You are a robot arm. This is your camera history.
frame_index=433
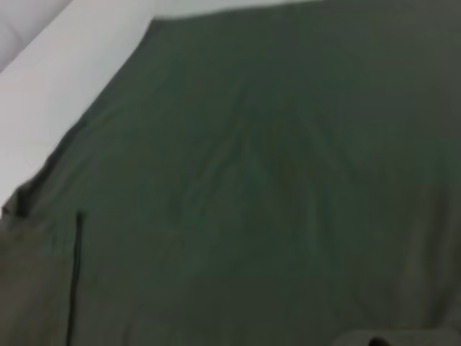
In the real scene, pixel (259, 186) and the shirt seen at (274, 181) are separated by 1.5 cm, point to point.
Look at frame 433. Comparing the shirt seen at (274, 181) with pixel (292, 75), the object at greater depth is pixel (292, 75).
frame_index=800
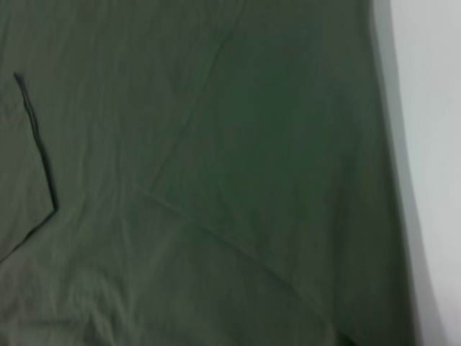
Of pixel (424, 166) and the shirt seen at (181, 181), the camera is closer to pixel (424, 166).
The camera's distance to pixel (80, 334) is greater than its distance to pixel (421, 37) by 11.3 cm.
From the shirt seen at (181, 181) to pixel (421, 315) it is 16.7 cm.
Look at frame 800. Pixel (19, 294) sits 38.6 cm from the camera.
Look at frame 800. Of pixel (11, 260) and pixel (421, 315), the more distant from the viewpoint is pixel (11, 260).
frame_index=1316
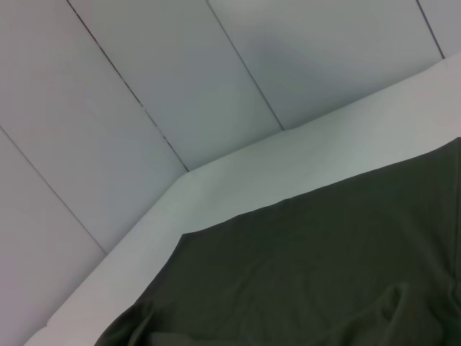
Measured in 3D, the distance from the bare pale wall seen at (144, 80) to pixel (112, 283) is 59.9 cm.
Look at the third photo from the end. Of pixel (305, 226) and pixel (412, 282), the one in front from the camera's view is pixel (412, 282).
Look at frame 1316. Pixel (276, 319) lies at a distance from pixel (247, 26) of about 74.1 cm.
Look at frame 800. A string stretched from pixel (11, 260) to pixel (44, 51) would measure 20.9 cm.
